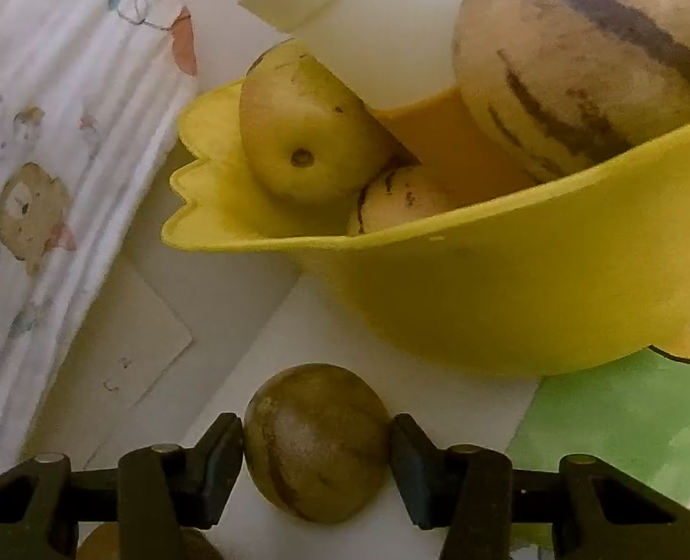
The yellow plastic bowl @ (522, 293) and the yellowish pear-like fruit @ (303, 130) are 87 millimetres apart.
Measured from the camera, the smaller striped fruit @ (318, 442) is 127 millimetres away.
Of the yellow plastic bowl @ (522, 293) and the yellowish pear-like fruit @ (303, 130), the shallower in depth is the yellow plastic bowl.
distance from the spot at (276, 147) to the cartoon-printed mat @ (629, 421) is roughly 131 millimetres
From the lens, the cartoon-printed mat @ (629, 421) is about 129 millimetres away.
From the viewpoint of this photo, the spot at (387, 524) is 145 millimetres away.
